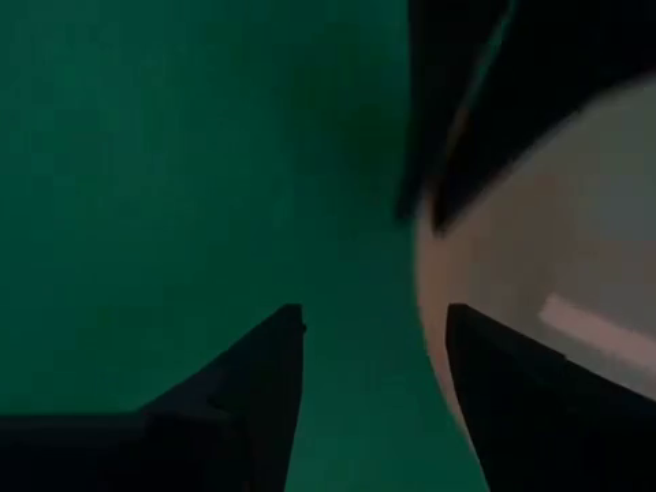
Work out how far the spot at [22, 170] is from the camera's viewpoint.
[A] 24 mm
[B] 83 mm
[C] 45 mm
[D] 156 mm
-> D
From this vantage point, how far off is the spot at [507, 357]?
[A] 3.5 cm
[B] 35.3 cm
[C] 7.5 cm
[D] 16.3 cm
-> C
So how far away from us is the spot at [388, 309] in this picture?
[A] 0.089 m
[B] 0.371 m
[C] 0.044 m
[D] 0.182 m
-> D
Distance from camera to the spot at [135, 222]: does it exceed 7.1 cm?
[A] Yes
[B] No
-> A
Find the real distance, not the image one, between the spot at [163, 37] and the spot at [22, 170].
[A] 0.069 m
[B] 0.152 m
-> A
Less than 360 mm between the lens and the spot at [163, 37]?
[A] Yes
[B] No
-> A
